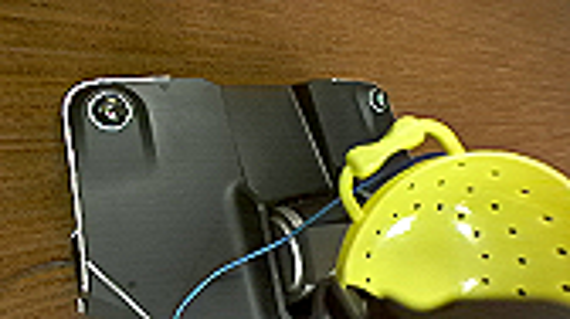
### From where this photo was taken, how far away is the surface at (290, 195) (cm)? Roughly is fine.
55

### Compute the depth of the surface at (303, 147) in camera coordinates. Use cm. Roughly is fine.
61

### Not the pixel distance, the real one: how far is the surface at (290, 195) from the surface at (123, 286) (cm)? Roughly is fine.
28

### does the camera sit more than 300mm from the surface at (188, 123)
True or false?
true

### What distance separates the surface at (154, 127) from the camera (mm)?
448

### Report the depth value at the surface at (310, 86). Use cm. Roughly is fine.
63

